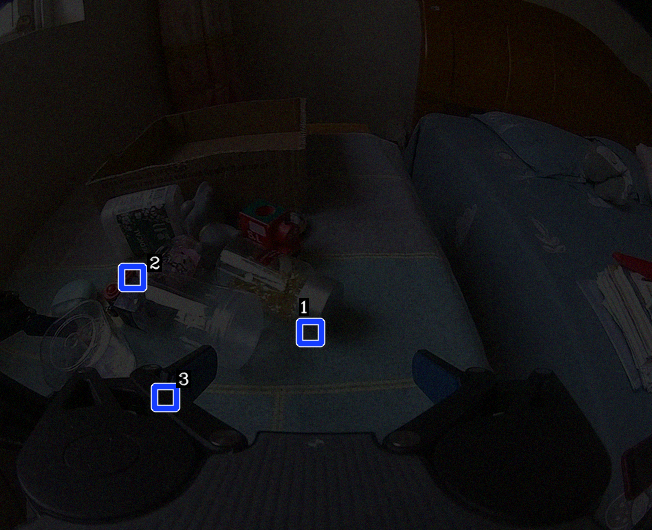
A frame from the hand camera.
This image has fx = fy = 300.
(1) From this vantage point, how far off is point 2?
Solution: 0.229 m
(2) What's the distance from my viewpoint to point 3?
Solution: 0.070 m
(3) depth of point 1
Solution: 0.225 m
